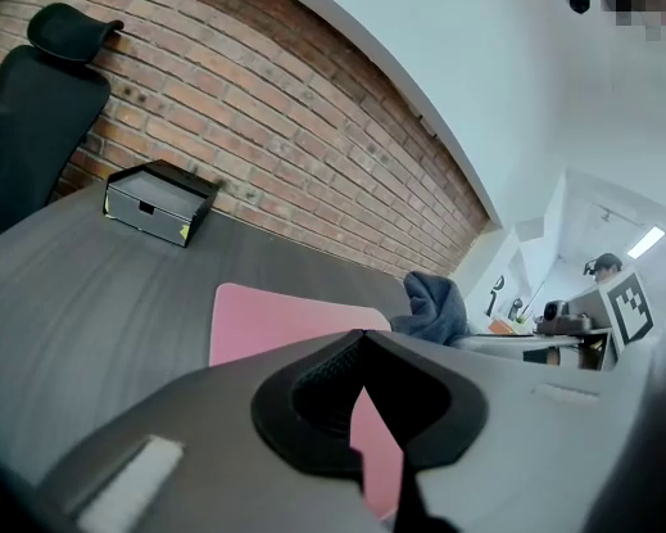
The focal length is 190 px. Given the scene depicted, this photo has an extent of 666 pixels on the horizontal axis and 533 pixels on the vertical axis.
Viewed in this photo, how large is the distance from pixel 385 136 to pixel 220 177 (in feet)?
1.954

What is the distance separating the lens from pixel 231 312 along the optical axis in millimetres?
313

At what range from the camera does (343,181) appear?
662 mm

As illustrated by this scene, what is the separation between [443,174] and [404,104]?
0.406 m

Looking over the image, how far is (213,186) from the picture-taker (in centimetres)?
50.4

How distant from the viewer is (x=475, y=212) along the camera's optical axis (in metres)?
1.053

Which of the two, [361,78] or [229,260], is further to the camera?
[361,78]

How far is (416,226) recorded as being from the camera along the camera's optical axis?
917 mm

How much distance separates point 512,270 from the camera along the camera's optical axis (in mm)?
1848

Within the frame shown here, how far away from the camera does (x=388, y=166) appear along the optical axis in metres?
0.683

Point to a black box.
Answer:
(155,207)

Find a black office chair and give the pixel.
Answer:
(28, 127)

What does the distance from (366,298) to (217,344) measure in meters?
0.469

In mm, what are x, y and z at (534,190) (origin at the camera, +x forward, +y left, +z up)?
(937, -1541, 543)

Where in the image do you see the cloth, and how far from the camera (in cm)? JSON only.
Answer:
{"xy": [434, 307], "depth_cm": 14.4}

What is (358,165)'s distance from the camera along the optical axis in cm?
64.4

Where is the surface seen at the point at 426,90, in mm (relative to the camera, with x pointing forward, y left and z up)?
(420, -286, 562)

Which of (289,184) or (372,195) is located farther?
(372,195)

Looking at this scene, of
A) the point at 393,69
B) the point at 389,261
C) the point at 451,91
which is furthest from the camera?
the point at 389,261

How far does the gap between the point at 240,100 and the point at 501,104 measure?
1102 millimetres
